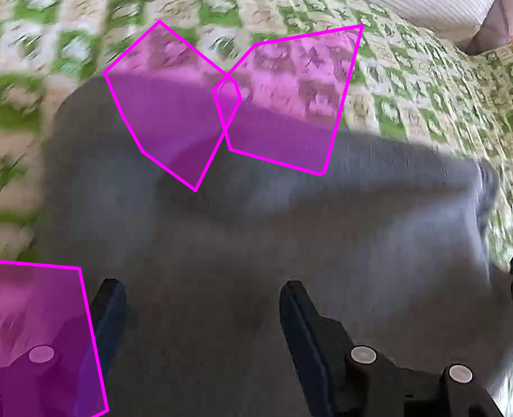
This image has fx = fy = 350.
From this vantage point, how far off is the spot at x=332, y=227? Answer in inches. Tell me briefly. Estimated at 6.1 inches.
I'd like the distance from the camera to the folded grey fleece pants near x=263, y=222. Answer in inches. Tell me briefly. It's roughly 5.7 inches from the lens.
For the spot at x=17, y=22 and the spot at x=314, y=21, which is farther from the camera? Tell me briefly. The spot at x=314, y=21 is farther.
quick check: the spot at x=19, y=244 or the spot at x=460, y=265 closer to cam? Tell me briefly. The spot at x=19, y=244, I think.
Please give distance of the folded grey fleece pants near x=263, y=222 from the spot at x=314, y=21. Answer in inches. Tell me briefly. Best guess: 9.8 inches.
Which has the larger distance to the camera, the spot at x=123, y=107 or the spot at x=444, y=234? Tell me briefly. The spot at x=444, y=234 is the more distant one.
